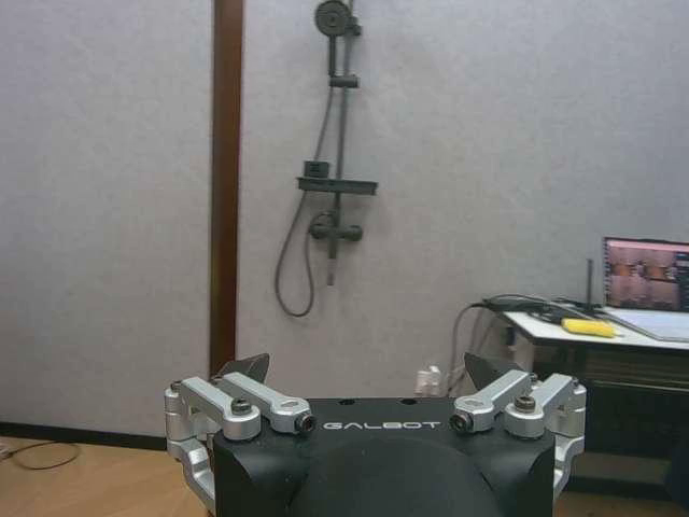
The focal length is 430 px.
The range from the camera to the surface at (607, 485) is 1.63 meters.
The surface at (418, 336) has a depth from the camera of 1.63 meters.
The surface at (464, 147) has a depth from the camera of 1.54 meters.
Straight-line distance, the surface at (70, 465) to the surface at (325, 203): 1.40 meters.
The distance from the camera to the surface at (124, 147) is 1.62 meters.
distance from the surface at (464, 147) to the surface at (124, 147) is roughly 1.29 meters
